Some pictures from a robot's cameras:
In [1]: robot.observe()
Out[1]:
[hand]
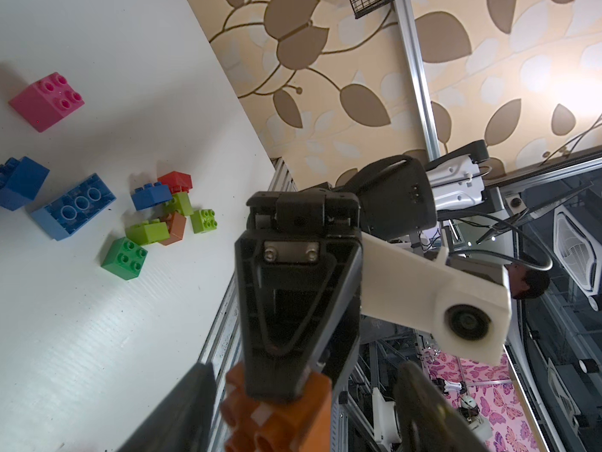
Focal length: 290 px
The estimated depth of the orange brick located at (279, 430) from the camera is 3.6 in.
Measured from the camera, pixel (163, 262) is 15.0 in away.
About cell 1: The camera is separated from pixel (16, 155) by 10.3 in.
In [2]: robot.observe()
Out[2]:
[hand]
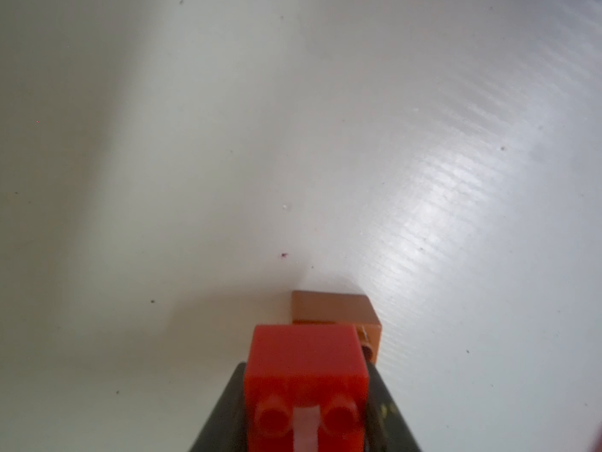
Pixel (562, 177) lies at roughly 4.1 in from the camera.
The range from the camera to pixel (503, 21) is 3.5 in.
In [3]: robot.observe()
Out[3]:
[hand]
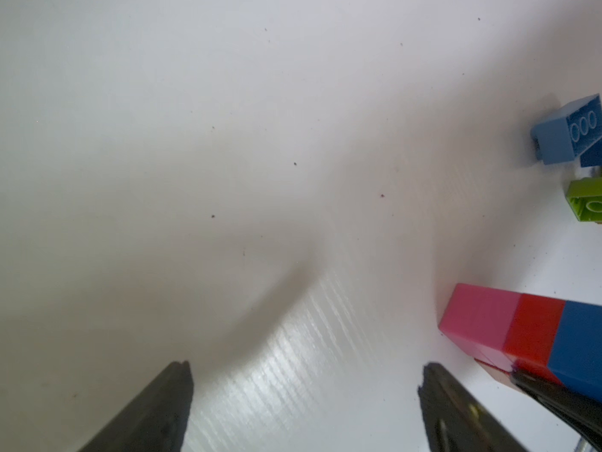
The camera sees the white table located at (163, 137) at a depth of 4.4 in.
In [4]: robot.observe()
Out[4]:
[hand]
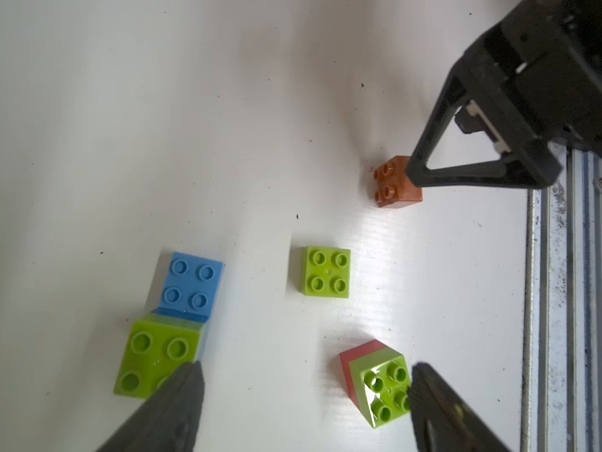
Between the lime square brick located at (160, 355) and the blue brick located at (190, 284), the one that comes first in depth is the lime square brick.
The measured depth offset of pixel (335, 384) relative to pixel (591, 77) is 4.2 in.
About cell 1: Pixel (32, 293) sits 9.9 in from the camera.
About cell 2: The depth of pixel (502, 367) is 5.0 in.
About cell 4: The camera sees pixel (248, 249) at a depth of 8.2 in.
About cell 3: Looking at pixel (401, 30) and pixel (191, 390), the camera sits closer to pixel (191, 390).
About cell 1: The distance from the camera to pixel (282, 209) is 6.2 in.
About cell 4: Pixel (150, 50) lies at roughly 8.2 in from the camera.
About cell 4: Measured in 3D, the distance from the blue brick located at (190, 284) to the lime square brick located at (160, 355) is 1.9 in.
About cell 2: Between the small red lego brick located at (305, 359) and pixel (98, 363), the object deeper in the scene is pixel (98, 363).
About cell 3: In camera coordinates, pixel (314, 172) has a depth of 5.4 in.
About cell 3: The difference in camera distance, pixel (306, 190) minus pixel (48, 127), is 1.6 in.
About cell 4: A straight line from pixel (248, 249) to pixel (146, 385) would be 3.8 in long.
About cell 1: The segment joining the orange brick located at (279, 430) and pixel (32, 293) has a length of 10.8 in.
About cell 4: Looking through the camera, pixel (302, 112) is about 8.9 in away.
